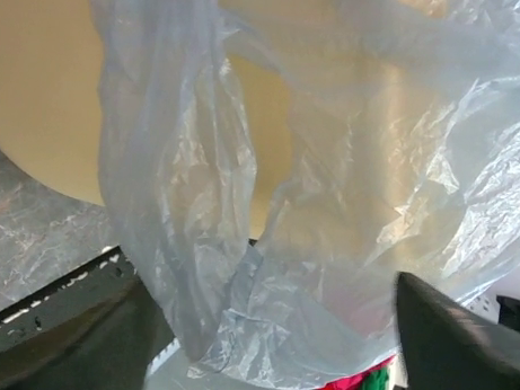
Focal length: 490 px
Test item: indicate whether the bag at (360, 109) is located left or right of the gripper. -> Right.
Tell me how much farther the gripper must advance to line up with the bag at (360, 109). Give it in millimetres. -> Roughly 18 millimetres.
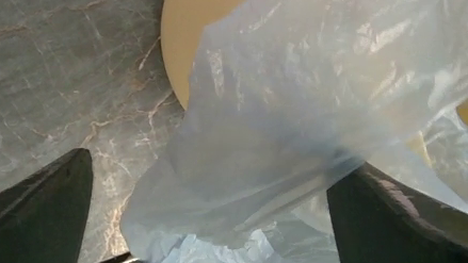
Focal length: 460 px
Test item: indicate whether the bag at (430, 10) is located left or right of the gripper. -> Right.
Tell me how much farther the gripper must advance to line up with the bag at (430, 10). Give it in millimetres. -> Roughly 19 millimetres.
